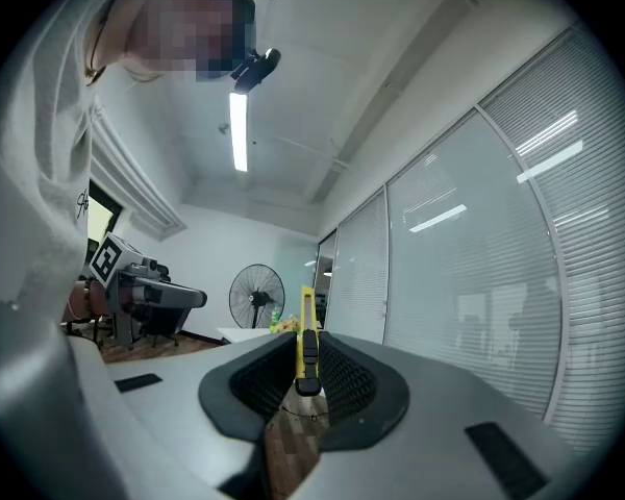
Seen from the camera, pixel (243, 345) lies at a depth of 82mm.
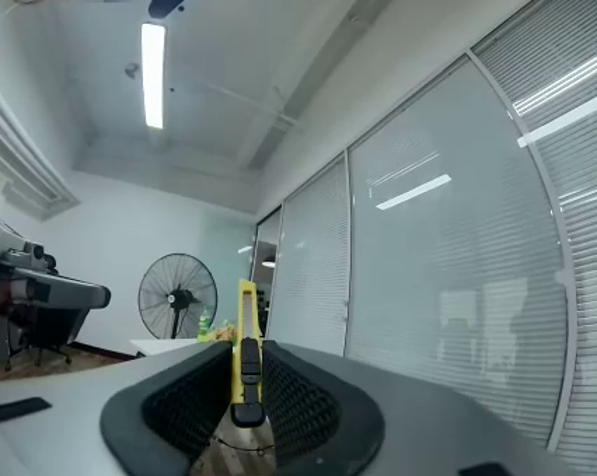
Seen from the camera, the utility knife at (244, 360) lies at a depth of 100mm.
